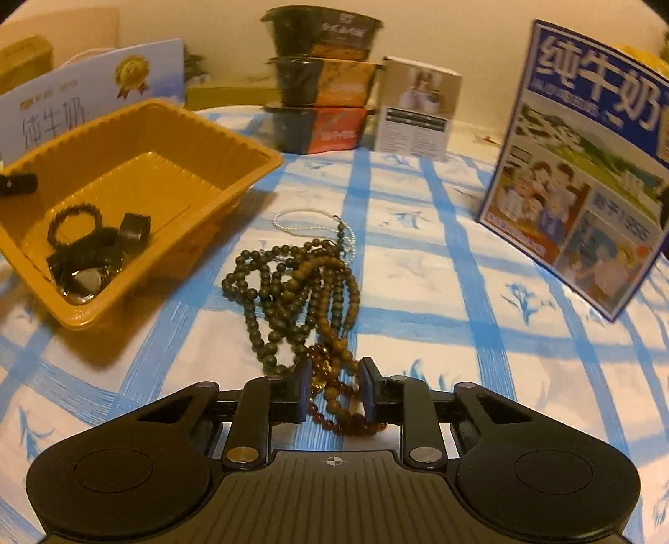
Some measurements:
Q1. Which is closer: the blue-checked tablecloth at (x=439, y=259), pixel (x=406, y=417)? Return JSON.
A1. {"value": "pixel (x=406, y=417)"}

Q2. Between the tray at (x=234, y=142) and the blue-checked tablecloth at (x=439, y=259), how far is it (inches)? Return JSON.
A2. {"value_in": 10.0}

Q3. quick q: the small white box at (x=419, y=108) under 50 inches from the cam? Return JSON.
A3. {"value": true}

